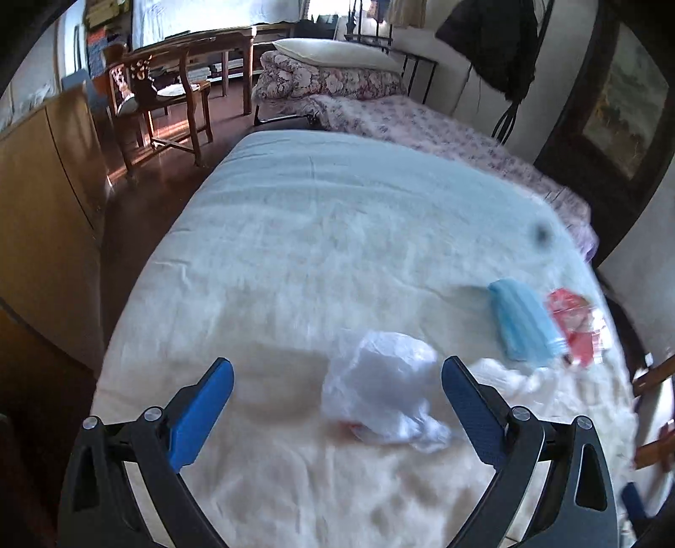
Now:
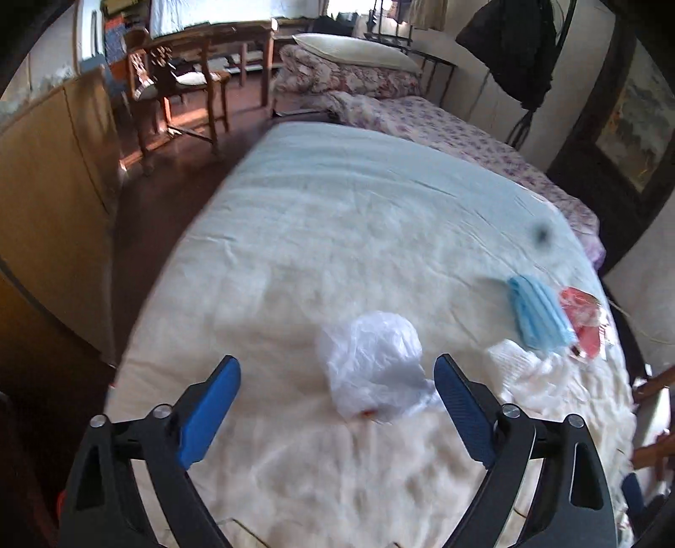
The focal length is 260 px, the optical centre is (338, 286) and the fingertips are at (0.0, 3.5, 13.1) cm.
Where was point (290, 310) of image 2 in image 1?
[242, 336]
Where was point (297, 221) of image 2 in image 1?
[254, 238]
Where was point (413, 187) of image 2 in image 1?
[383, 192]
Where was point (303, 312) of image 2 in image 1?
[255, 338]
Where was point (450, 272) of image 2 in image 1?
[421, 282]
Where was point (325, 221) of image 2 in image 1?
[283, 236]
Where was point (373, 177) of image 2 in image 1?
[338, 184]
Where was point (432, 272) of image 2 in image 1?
[400, 285]
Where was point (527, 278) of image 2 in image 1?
[510, 283]
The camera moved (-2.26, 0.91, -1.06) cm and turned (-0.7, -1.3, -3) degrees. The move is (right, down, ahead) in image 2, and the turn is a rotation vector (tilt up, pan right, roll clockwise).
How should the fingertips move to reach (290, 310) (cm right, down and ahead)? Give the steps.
In image 1: (242, 336)
Lens distortion: too large to triangulate
Estimated depth ~ 14.1 cm
Right of the camera = (x - centre x) * depth / focal length = (290 - 338) * 14.1 / 260 = -2.6 cm
Down from the camera = (y - centre y) * depth / focal length = (310 - 286) * 14.1 / 260 = 1.3 cm
From the fingertips = (right, down, depth) - fingertips = (-2.6, 1.3, 14.1) - (0.0, 3.5, 13.1) = (-2.6, -2.2, 1.0) cm
Between the fingers? no
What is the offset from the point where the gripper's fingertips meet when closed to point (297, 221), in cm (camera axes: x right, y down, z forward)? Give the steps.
In image 1: (254, 238)
Lens distortion: too large to triangulate
Estimated depth ~ 18.1 cm
Right of the camera ~ -3.0 cm
Down from the camera ~ -4.7 cm
From the fingertips = (right, down, depth) - fingertips = (-3.0, -4.7, 18.1) - (0.0, 3.5, 13.1) = (-3.0, -8.2, 5.0) cm
Between the fingers? no
